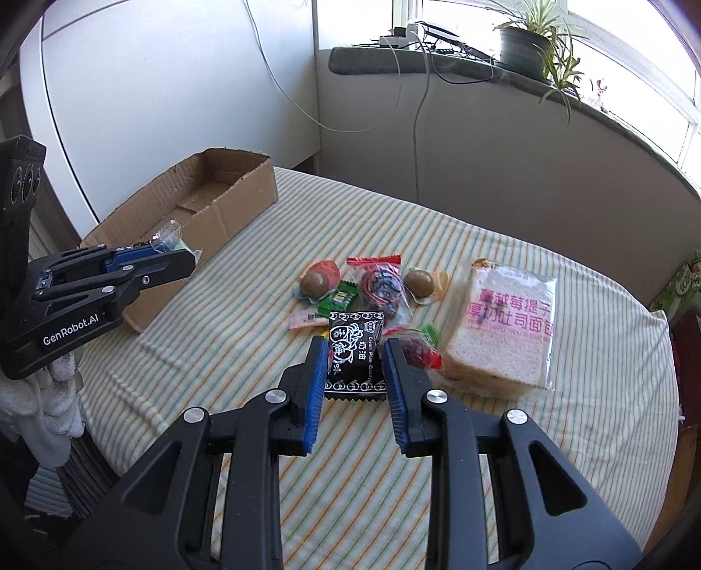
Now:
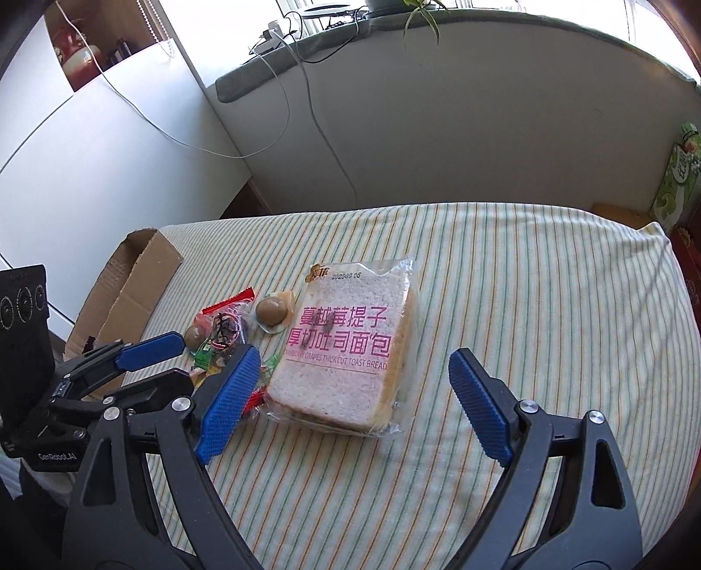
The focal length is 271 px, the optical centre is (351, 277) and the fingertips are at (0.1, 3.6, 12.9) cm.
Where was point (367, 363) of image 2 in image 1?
[543, 339]
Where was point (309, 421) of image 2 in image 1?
[480, 384]
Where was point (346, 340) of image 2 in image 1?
[525, 320]
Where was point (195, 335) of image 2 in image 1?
[318, 282]
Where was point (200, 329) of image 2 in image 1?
[324, 277]
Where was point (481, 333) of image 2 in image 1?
[570, 341]
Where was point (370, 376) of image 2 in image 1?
[541, 349]
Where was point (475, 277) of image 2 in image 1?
[566, 306]
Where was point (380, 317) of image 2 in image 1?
[547, 310]
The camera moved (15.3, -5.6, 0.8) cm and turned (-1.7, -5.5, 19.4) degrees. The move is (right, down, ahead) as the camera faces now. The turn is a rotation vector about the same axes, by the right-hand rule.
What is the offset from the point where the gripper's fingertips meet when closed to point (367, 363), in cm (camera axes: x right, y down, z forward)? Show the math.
In image 1: (543, 339)
Lens distortion: too large to triangulate
Depth by eye ≈ 13.9 cm
Right of the camera ≈ 0.8 cm
Down from the camera ≈ 4.6 cm
From the fingertips = (right, down, depth) − fingertips = (0.8, 4.6, 13.9) − (0.1, 3.6, 12.9) = (0.7, 1.0, 1.0) cm
Between the fingers? maybe
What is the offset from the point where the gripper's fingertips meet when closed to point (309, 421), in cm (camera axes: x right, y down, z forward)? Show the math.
In image 1: (480, 384)
Lens distortion: too large to triangulate
Depth by eye ≈ 14.3 cm
Right of the camera ≈ -2.5 cm
Down from the camera ≈ 8.6 cm
From the fingertips = (right, down, depth) − fingertips = (-2.5, 8.6, 14.3) − (0.1, 3.6, 12.9) = (-2.6, 5.0, 1.4) cm
Between the fingers? no
